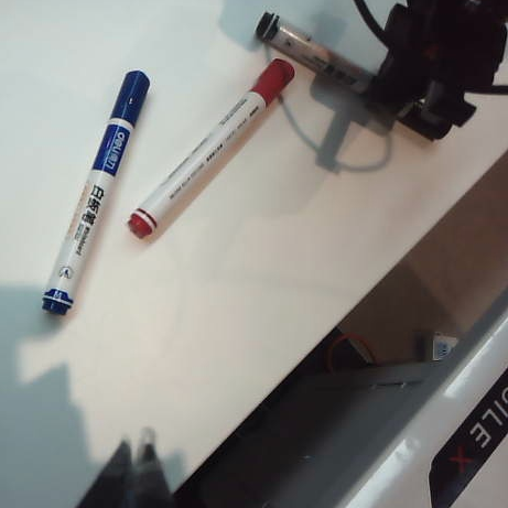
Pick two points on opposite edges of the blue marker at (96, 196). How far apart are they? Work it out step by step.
True size ≈ 14.4 cm
Endpoints: (53, 312), (142, 73)
Size in the image = √((142 − 53)² + (312 − 73)²) = 255 px
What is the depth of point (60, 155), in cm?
28.4
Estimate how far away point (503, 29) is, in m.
0.244
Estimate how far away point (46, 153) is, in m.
0.282
